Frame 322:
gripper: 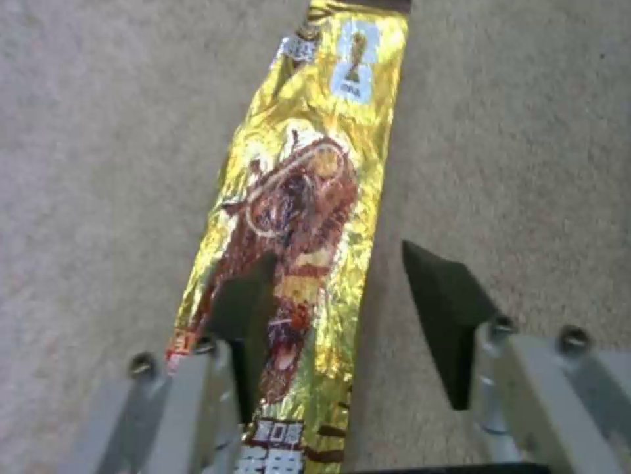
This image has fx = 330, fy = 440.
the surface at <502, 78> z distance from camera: 17.7 cm
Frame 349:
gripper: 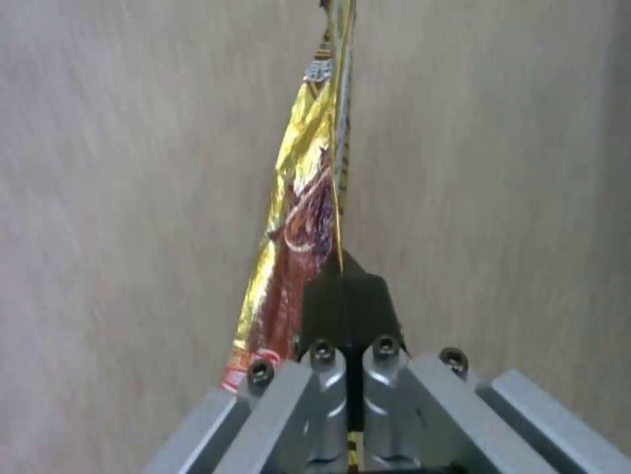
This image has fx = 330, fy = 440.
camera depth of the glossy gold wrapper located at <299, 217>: 15.5 cm
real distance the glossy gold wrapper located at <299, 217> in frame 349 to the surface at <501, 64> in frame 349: 19.0 cm
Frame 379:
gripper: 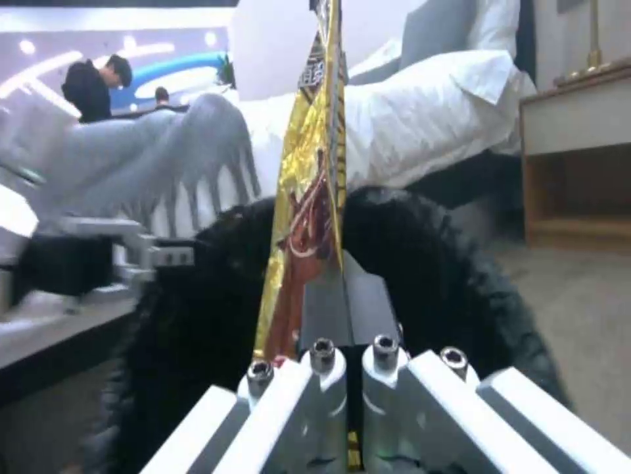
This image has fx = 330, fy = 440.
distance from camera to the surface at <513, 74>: 131.9 cm
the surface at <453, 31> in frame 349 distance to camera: 24.4 cm
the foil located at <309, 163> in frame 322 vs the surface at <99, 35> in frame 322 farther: The surface at <99, 35> in frame 322
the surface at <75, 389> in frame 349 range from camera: 14.3 cm
